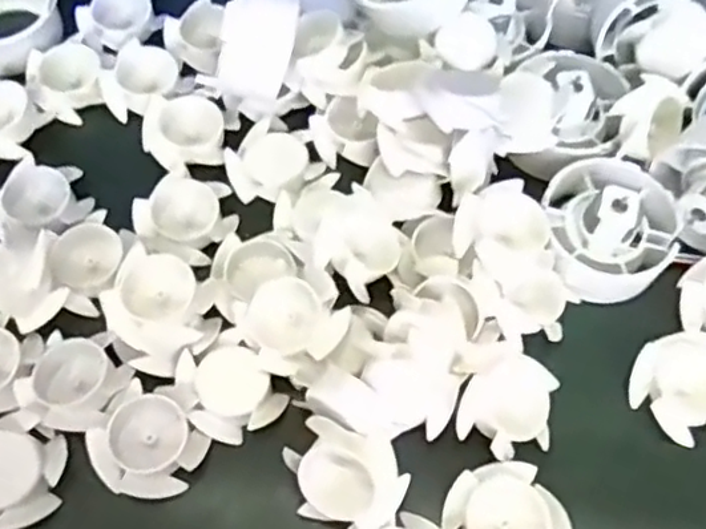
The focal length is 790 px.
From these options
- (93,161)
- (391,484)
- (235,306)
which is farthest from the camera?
(93,161)

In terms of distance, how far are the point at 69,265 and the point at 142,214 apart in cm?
3.5

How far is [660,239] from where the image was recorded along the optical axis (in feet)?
1.04

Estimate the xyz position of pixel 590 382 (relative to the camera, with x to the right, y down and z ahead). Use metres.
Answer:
(0.092, 0.046, 0.309)

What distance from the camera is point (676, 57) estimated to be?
1.099ft

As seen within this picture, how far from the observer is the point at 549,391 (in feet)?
0.95

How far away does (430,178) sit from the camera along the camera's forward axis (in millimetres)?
317

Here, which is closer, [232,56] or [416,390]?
[416,390]

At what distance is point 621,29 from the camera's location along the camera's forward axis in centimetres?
34.2

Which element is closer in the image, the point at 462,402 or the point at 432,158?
the point at 462,402

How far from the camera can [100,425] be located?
275mm

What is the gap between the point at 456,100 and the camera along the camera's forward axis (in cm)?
29.5

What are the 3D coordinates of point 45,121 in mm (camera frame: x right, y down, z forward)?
(-135, -63, 344)

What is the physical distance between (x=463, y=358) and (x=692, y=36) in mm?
169

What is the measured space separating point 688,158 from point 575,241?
0.06 meters

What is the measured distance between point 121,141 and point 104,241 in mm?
53

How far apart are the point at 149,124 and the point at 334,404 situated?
15.1cm

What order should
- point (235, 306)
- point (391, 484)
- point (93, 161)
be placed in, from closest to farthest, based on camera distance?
1. point (391, 484)
2. point (235, 306)
3. point (93, 161)

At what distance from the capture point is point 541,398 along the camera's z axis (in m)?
0.29

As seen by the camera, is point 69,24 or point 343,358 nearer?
point 343,358

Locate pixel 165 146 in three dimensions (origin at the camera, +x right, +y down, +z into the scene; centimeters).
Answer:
(-8.0, -5.0, 33.6)

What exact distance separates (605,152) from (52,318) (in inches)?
9.09

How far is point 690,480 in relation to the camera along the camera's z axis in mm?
291
